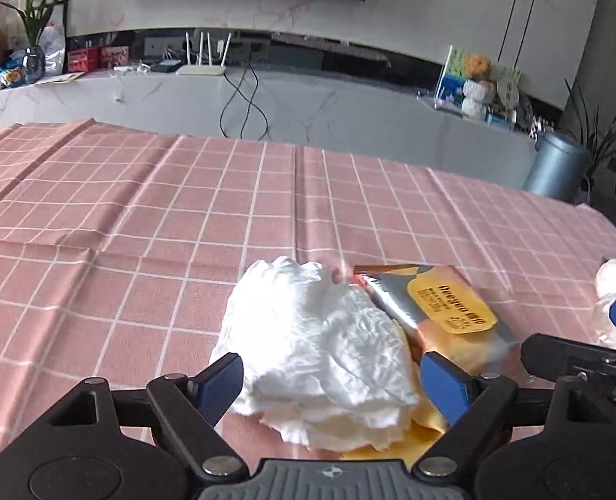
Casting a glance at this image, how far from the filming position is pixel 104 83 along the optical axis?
4.145 feet

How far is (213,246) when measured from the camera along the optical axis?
11.33 inches

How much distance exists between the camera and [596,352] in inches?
4.02

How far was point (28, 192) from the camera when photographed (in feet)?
1.041

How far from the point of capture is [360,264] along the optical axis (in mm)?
292

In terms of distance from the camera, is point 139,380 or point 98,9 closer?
point 139,380

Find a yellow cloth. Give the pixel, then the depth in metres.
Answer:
(424, 430), 0.158 metres

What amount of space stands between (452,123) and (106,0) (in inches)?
67.39

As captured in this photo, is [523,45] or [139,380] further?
[523,45]

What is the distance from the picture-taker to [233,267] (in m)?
0.270

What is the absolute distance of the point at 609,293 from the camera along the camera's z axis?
10.73 inches

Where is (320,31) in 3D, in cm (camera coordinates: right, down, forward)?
(3.9, -95.9, 140.6)

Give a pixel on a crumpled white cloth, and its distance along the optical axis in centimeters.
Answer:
[320,351], 16.9 centimeters

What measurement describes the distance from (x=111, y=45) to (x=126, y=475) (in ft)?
6.376

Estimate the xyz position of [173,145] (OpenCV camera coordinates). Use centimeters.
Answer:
(-17.6, -13.7, 44.4)

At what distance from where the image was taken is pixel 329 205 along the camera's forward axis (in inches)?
14.33

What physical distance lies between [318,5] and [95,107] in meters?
1.047

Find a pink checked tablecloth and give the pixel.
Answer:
[133, 238]

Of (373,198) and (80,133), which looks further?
(80,133)

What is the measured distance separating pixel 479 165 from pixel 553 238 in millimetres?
1231
